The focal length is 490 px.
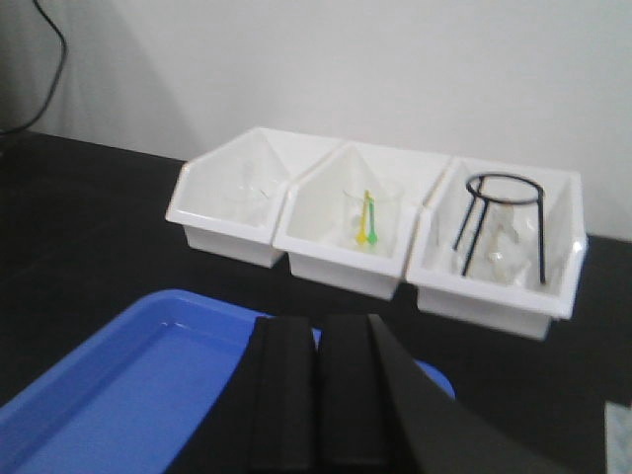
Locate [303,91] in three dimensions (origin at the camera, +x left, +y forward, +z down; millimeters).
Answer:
(18, 792, -212)

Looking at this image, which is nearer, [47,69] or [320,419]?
[320,419]

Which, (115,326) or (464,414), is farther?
(115,326)

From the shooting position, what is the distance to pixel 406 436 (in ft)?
0.230

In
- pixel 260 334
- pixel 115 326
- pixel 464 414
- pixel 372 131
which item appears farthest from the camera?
pixel 372 131

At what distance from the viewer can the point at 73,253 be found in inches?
26.26

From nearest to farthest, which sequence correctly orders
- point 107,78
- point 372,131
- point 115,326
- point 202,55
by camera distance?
point 115,326 → point 372,131 → point 202,55 → point 107,78

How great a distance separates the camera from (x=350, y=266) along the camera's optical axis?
1.756ft

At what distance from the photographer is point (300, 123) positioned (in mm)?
820

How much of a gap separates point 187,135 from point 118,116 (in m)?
0.170

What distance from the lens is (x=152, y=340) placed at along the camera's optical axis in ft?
1.661

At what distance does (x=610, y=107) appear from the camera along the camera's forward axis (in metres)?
0.622

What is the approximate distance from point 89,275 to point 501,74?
599mm

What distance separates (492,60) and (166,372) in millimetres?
557

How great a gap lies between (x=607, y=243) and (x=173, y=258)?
0.593m

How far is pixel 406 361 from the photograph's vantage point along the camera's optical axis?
9.5cm

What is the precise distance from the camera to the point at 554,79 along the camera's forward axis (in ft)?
2.084

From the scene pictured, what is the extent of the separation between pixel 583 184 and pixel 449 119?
201mm

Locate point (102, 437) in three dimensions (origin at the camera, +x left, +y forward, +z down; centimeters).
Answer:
(17.5, 40.5, 17.8)

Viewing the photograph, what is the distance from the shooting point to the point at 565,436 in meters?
0.406

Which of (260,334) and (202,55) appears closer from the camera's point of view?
(260,334)

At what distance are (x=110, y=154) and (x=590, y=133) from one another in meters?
0.852

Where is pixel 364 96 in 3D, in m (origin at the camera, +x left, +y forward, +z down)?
(-0.077, 0.753, -0.194)
